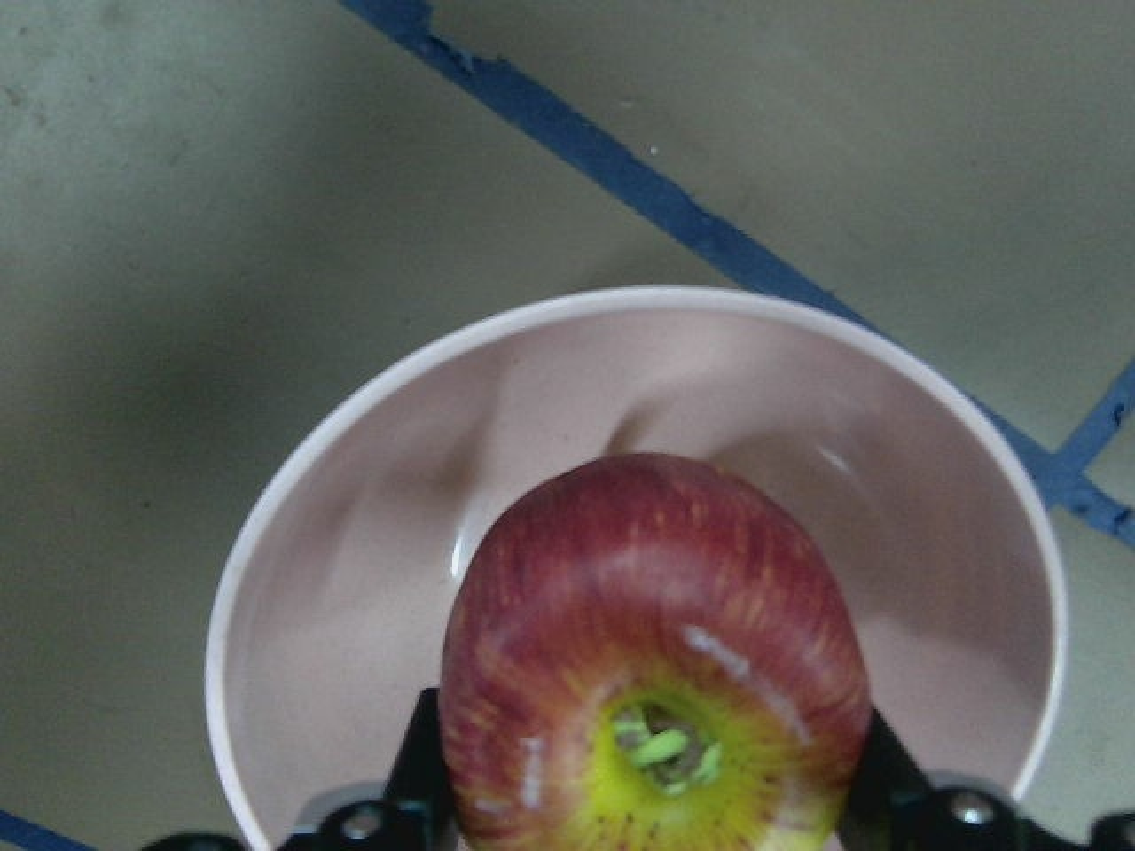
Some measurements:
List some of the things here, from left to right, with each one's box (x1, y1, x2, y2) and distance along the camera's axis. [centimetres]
- pink bowl: [206, 287, 1066, 849]; 20.0 cm
- blue tape: [342, 0, 1135, 546]; 17.5 cm

